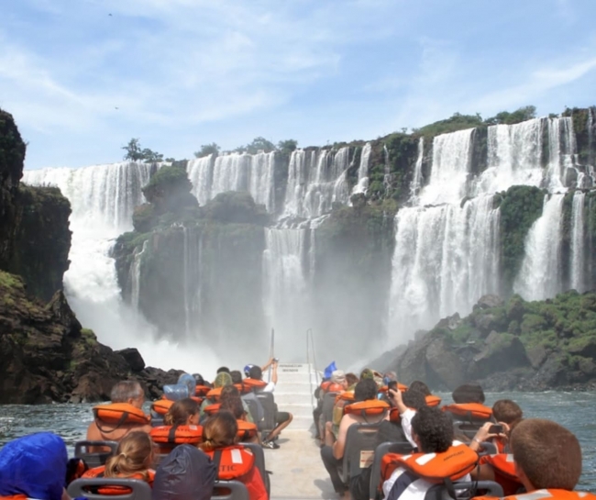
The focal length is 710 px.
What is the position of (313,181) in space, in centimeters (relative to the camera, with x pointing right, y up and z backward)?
(128, 581, -5975)

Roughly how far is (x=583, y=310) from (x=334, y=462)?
103 ft

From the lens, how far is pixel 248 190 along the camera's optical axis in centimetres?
6175

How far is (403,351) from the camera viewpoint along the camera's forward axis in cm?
3706

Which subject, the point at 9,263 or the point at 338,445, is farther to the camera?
the point at 9,263

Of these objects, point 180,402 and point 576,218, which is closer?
point 180,402

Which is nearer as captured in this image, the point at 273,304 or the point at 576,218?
the point at 576,218

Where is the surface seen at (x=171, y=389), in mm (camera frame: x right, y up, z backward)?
(-1330, -1459, -7402)

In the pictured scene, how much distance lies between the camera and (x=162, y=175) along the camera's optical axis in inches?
2287

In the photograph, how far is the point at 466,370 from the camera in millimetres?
33406

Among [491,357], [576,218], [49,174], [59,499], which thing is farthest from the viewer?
[49,174]

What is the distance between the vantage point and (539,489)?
281 cm

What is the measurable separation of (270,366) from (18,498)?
11.2 m

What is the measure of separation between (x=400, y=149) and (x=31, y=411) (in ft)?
135

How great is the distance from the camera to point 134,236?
2167 inches

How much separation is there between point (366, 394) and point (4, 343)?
861 inches

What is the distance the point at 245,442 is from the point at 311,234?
141ft

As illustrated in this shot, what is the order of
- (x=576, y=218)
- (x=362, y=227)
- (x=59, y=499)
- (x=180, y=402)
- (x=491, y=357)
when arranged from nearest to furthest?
1. (x=59, y=499)
2. (x=180, y=402)
3. (x=491, y=357)
4. (x=576, y=218)
5. (x=362, y=227)

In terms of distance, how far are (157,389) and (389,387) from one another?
2545 centimetres

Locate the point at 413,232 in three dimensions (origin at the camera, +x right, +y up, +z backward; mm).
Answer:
(7539, 1141, -46312)

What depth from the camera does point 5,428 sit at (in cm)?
1714

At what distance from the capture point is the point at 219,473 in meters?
4.44

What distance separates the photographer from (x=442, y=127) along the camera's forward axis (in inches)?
2699
